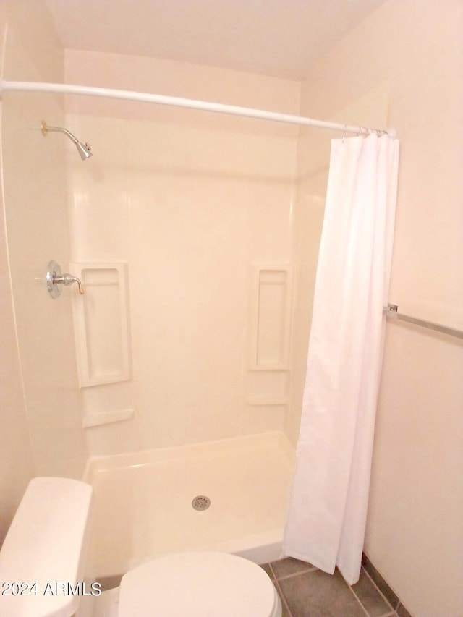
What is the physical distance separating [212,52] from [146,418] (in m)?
1.97

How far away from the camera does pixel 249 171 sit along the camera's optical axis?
1673 mm

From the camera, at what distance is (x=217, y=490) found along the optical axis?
164 centimetres

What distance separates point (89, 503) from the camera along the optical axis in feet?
2.42

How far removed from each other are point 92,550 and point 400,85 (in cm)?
207

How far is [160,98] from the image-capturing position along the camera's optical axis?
0.90 m

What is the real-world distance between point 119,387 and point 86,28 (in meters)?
1.71

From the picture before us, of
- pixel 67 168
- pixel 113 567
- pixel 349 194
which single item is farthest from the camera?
pixel 67 168

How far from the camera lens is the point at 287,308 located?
6.00 feet

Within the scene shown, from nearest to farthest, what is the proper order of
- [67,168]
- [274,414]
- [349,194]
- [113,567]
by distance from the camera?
[349,194]
[113,567]
[67,168]
[274,414]

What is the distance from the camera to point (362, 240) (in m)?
1.02

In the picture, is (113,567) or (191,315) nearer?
(113,567)

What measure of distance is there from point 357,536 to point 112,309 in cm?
152

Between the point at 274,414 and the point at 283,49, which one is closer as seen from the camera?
the point at 283,49

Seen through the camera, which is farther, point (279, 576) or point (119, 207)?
point (119, 207)

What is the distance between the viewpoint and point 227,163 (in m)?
1.64

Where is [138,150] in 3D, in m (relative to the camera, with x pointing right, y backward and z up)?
(-0.48, -1.52, 0.81)

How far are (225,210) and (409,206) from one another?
0.95 m

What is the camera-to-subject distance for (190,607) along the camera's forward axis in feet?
2.49

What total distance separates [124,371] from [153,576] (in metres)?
1.02

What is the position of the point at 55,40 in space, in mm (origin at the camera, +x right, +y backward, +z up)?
(-762, -1277, 1158)

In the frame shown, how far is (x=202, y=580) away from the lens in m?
0.82

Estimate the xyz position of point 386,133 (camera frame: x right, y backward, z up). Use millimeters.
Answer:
(532, -1012, 600)
